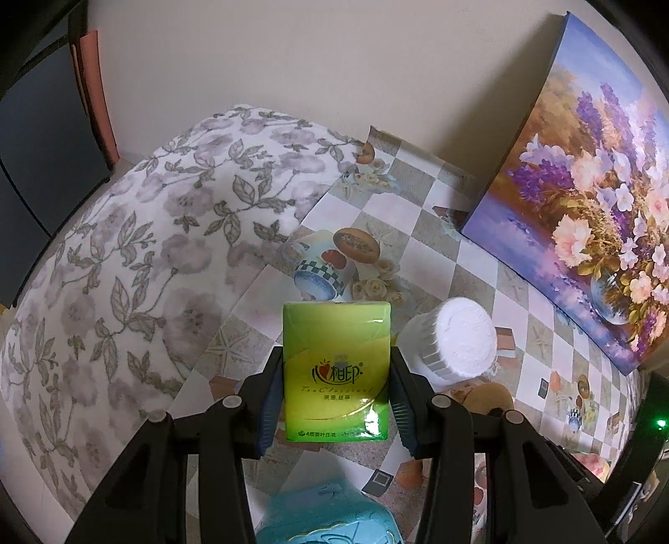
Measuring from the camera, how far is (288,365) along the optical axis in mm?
105

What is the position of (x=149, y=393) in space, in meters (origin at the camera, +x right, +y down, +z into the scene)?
(-0.166, 0.095, 0.174)

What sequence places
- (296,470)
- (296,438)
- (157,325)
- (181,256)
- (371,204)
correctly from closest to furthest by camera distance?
(296,438) < (296,470) < (157,325) < (181,256) < (371,204)

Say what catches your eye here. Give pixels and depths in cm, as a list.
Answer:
- green tissue pack (337, 369): 10.5 cm

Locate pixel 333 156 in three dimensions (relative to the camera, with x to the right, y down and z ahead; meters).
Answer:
(-0.001, -0.197, 0.351)

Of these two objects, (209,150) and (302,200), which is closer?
(302,200)

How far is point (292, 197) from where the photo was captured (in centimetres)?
29.9

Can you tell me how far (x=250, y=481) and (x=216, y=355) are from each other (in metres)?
0.115

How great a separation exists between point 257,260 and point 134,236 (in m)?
0.170

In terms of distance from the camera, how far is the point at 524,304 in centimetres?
28.7

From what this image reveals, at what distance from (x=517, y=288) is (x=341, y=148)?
0.340m

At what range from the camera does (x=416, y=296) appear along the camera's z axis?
263 mm

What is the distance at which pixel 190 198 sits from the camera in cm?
27.6

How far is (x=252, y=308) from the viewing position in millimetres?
229

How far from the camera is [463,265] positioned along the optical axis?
0.296 meters

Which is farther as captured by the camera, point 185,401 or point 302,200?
point 302,200

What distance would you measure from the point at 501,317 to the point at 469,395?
0.423 ft

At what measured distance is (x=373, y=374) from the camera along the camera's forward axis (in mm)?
105
